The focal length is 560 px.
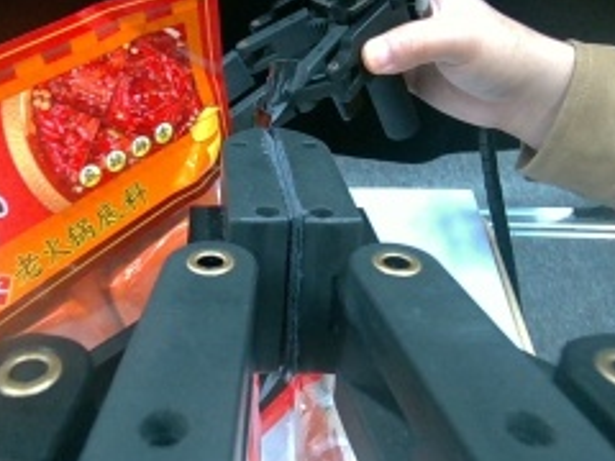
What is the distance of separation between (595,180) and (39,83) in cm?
31.6

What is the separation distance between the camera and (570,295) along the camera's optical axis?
1.261 m

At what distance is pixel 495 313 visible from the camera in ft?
1.290

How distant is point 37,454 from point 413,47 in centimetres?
28.1

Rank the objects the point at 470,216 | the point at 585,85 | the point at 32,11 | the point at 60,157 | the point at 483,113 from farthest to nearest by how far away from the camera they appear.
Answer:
the point at 32,11 > the point at 470,216 > the point at 483,113 > the point at 585,85 > the point at 60,157

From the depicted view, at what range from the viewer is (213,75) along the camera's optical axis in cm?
22.2

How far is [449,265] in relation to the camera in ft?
1.385

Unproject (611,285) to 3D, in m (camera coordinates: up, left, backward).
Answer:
(-0.115, -0.638, -1.282)

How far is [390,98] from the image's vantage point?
0.363 m

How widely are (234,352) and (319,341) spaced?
0.122ft

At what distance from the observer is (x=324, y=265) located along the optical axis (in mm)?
92

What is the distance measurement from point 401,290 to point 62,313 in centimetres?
16.5

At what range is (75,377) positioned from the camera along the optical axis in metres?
0.057

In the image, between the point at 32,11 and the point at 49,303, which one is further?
the point at 32,11

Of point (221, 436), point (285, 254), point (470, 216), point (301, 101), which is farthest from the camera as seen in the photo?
point (470, 216)

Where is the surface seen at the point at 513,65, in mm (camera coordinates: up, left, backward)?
(91, -112, -317)

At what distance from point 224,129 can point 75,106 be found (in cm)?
6.9

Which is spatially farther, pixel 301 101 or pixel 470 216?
pixel 470 216

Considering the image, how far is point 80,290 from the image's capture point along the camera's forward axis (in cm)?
20.5

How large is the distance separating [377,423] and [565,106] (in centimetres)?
30.1

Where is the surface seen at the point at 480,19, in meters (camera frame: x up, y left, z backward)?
(0.115, -0.093, -0.310)

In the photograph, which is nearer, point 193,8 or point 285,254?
point 285,254

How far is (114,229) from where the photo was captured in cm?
21.0
